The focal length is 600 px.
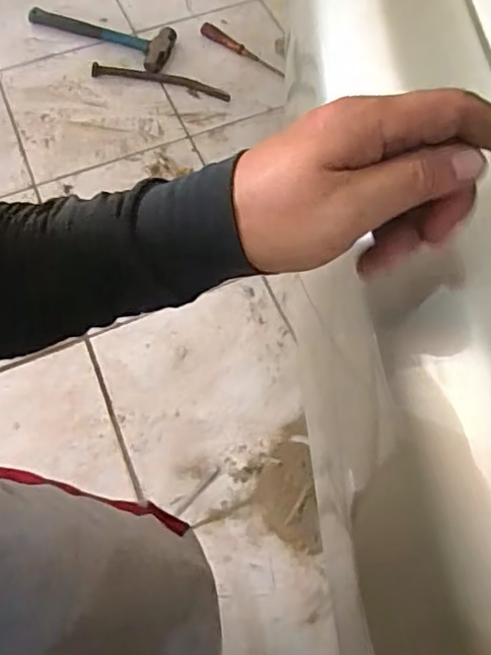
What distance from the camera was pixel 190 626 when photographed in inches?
21.83

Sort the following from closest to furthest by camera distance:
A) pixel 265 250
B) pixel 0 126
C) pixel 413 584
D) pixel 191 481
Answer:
pixel 265 250, pixel 413 584, pixel 191 481, pixel 0 126

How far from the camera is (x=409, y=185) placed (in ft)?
0.817

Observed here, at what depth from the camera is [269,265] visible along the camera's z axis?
26.7cm

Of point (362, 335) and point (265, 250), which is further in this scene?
point (362, 335)

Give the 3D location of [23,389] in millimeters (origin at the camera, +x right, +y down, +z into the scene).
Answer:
(-345, 88, 929)

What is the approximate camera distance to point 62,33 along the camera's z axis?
1183 mm

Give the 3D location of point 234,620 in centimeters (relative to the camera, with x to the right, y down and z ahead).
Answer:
(-2.3, 35.6, 87.0)

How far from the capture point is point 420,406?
12.52 inches

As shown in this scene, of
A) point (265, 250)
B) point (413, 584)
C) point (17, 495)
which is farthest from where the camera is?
point (413, 584)

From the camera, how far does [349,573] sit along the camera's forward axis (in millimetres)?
855

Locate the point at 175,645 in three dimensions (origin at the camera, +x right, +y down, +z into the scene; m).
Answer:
(-0.061, 0.246, 0.549)

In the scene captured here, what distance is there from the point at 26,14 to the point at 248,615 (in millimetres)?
1199

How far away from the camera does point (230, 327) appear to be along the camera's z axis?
99.2cm

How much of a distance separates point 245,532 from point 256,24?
99.8cm

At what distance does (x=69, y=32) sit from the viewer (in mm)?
1187

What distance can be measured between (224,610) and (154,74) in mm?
935

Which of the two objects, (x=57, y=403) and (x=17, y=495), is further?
(x=57, y=403)

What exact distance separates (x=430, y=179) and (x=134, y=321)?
0.773m

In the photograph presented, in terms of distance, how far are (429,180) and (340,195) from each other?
1.62 inches

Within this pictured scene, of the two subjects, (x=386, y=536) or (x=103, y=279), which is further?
(x=386, y=536)

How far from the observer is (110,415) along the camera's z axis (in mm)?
920

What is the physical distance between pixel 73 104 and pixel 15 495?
0.810 metres
